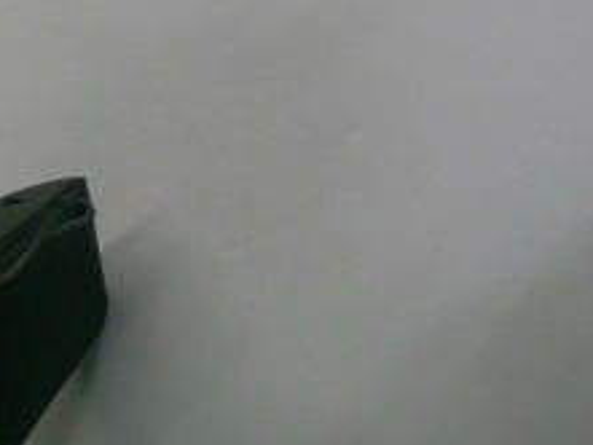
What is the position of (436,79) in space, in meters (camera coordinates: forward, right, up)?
(0.109, 0.027, 0.028)

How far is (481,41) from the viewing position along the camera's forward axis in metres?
0.112

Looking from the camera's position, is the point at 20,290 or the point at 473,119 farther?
the point at 473,119

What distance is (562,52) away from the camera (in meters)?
0.110

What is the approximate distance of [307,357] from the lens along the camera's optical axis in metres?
0.093

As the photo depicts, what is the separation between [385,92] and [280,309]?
0.149 ft

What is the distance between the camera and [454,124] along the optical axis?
106 mm

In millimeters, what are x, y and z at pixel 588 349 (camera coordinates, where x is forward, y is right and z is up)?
(90, 47, -21)

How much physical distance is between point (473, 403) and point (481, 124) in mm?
50

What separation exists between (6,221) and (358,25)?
0.074 metres

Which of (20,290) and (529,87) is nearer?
(20,290)

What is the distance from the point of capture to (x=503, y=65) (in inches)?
4.31

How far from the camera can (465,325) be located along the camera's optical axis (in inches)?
3.65

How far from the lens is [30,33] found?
0.120 meters

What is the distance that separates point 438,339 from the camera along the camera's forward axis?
0.303ft

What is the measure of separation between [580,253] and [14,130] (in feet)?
0.342

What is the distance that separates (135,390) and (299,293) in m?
0.029

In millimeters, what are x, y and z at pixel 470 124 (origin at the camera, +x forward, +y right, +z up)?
(105, 33, 18)

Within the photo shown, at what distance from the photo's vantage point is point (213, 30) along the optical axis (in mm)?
117

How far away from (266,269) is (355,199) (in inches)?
0.77

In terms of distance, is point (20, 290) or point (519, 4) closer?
point (20, 290)
